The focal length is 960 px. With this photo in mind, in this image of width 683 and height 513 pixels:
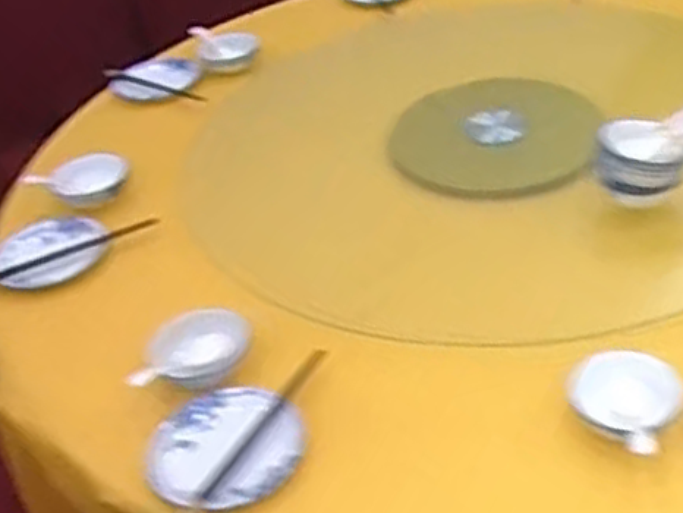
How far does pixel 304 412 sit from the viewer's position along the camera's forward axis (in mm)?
1064

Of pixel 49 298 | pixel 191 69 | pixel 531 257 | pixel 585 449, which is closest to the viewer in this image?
pixel 585 449

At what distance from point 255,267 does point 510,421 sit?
576 mm

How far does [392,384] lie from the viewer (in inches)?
41.62

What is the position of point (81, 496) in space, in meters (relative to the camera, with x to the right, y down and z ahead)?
(-0.285, 0.262, 1.101)

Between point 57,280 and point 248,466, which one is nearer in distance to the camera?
point 248,466

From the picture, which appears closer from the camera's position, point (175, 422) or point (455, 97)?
point (175, 422)

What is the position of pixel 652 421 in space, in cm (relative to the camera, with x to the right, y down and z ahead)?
(32.3, 17.1, 99.0)

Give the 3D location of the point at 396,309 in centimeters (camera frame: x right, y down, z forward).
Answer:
(8.8, 8.4, 153.1)

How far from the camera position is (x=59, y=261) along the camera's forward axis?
1374 millimetres

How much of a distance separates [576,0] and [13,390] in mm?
1218

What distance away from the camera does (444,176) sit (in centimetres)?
146.3

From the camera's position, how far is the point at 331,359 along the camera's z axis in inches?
43.37

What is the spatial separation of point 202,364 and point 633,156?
1.912 feet

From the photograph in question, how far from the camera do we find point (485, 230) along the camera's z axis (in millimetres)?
1508

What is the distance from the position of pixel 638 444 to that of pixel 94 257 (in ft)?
2.724

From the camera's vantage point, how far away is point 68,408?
1.302 metres

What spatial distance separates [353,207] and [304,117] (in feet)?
0.564

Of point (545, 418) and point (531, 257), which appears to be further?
point (531, 257)

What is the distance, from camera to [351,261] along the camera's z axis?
149.2cm

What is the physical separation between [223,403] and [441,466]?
25.0cm

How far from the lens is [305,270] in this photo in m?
1.502

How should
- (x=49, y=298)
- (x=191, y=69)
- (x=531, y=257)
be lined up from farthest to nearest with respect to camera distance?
1. (x=191, y=69)
2. (x=531, y=257)
3. (x=49, y=298)
